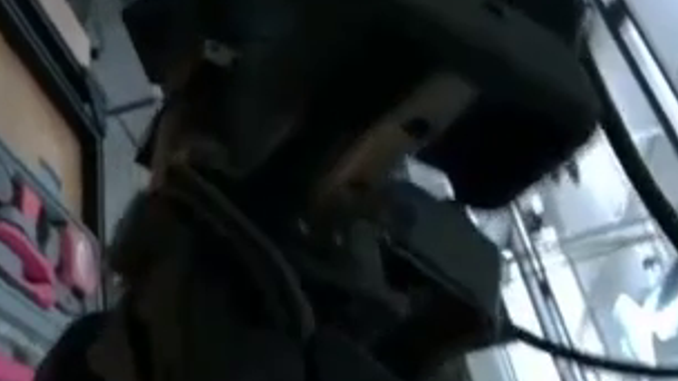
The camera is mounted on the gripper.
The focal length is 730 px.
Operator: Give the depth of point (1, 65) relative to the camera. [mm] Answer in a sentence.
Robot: The camera's distance to point (1, 65) comes out to 619 mm.
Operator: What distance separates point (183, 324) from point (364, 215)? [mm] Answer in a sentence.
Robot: The distance from point (183, 324) to point (364, 215) is 53 mm.
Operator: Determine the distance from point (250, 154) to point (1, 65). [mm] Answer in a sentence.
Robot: The Euclidean distance from point (250, 154) to point (1, 65) measures 539 mm.
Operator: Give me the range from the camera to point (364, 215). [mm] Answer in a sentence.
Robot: From the lens, point (364, 215) is about 182 mm away.
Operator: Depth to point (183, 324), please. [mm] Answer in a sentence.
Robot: The camera's distance to point (183, 324) comes out to 155 mm.
